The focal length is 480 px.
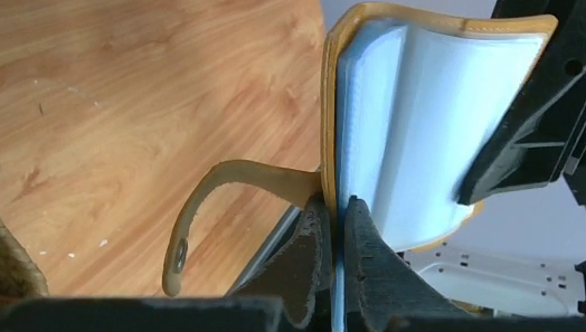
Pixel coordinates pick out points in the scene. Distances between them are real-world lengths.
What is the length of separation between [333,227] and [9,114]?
0.25m

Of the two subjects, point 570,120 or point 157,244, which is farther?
point 157,244

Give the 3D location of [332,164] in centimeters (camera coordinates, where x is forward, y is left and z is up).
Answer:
(13.1, -1.1, 0.0)

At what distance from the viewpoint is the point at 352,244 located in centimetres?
10.2

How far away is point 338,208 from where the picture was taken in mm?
128

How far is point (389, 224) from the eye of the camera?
194 mm

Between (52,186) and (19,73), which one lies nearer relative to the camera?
(19,73)

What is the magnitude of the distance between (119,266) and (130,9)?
19.4 cm

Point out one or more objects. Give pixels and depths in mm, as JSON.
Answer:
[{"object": "card holder", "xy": [421, 122], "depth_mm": 170}]

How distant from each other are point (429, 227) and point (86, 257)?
0.25 m

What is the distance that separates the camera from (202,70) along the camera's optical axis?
46.0 centimetres

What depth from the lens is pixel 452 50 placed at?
6.18 inches

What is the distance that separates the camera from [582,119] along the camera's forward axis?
9.03 inches

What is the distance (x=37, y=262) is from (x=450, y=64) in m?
0.28

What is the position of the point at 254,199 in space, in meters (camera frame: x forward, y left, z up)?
(0.544, 0.041, -0.037)

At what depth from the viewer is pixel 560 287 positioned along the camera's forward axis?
0.49 m

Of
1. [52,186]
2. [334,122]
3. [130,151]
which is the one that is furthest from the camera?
[130,151]

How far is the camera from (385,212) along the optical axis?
0.19 meters
